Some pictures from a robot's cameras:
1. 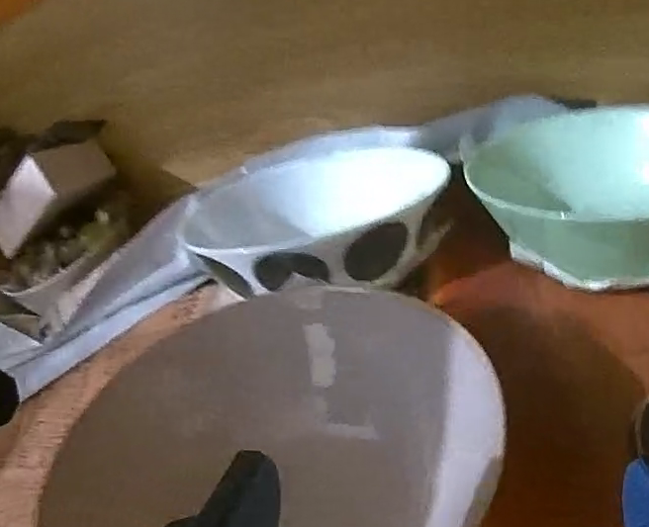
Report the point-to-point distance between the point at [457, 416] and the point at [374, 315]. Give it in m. 0.054 m
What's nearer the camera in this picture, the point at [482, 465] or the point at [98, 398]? the point at [482, 465]
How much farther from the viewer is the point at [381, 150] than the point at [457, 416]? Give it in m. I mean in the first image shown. 0.179 m
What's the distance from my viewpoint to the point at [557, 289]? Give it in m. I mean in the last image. 0.261 m
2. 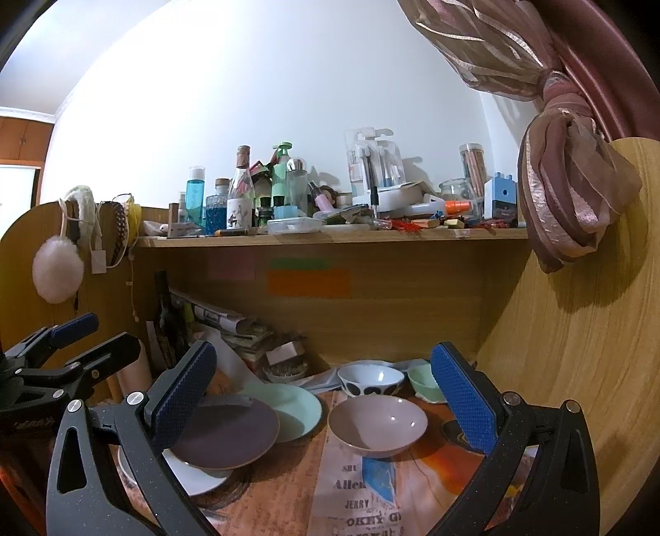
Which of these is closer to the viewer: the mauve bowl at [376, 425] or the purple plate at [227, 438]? the purple plate
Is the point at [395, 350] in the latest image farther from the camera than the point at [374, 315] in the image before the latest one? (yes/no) yes
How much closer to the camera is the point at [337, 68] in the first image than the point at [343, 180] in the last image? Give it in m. 0.205 m
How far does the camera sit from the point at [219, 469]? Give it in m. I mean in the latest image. 0.241 m
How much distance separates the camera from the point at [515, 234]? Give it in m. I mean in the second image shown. 0.288 m
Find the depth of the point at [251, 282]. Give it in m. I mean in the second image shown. 0.622 m
